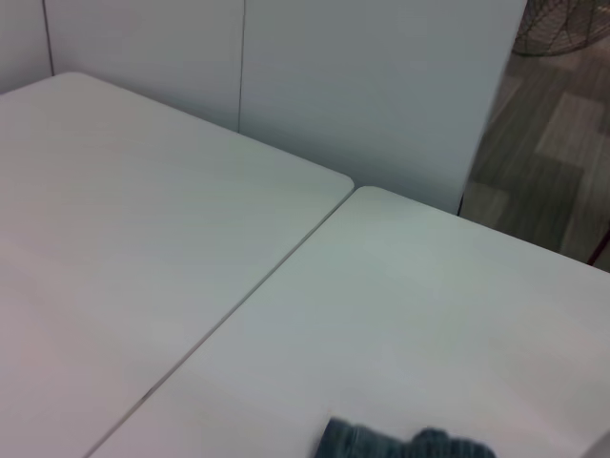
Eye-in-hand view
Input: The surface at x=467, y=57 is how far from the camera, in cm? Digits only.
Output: 77.2
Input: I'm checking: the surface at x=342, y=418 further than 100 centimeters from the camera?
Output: No
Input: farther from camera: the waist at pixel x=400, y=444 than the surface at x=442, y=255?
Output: No
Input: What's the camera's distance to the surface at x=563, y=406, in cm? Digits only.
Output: 57.8
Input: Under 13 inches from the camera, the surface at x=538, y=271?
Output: No
